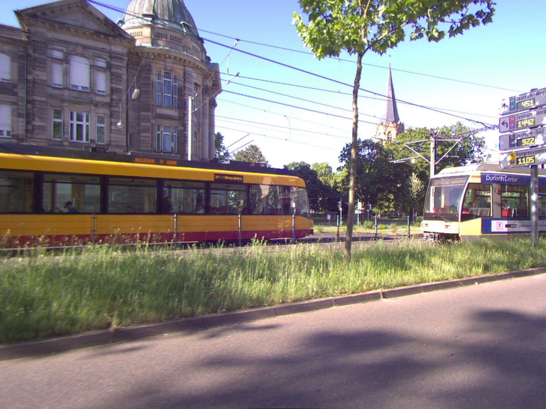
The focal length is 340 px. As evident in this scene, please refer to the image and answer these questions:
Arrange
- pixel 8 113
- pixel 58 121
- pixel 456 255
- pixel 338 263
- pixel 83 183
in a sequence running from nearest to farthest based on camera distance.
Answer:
pixel 338 263
pixel 456 255
pixel 83 183
pixel 8 113
pixel 58 121

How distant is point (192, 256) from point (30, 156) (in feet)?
25.1

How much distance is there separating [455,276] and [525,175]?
992 centimetres

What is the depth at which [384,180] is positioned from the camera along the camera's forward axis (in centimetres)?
5593

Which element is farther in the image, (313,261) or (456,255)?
(456,255)

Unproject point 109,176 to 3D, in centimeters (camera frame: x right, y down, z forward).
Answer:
(-654, -110, 1375)

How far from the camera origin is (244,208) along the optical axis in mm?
16538

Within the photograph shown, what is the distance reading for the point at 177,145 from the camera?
3611 centimetres

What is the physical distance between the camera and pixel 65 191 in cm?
1321

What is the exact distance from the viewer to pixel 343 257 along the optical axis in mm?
7065

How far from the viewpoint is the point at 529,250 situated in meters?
9.20

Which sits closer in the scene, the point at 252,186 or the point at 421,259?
the point at 421,259

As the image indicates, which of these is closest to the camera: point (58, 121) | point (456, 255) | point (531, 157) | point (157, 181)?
point (456, 255)

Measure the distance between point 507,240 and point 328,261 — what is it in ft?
23.5

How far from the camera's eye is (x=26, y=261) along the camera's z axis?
573 cm

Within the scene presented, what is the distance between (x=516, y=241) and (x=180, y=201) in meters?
12.4

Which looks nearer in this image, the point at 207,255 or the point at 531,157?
the point at 207,255

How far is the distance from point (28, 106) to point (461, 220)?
110 feet

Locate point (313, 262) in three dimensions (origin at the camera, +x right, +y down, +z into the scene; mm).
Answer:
(786, 1077, 6486)

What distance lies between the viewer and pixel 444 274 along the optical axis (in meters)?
6.46

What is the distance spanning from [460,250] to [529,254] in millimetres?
1877

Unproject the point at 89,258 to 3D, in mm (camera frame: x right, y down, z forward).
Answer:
(-3263, 922, 6123)

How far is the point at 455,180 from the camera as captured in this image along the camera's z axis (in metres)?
12.4
